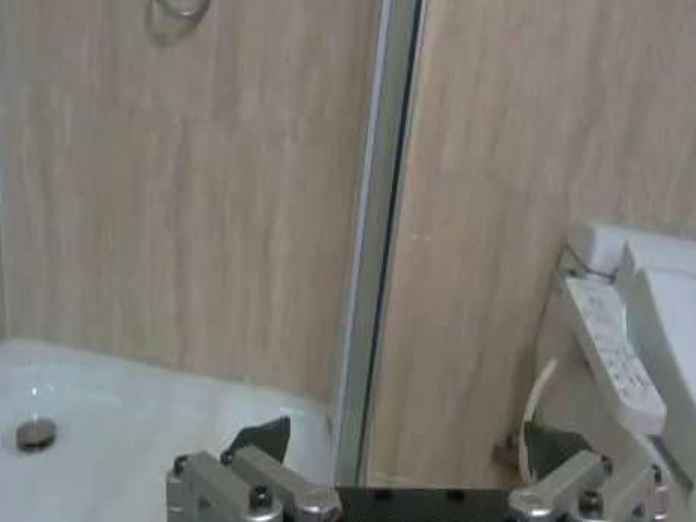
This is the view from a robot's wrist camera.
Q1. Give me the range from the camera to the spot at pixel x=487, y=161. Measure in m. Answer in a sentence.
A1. In this image, the depth of the spot at pixel x=487, y=161 is roughly 1.059 m.

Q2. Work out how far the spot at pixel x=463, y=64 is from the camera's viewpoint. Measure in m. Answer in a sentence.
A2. From the lens, the spot at pixel x=463, y=64 is about 1.029 m away.

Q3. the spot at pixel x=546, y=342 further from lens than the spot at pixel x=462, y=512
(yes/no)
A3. Yes

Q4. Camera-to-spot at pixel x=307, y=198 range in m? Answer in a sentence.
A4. From the lens, the spot at pixel x=307, y=198 is about 1.095 m away.

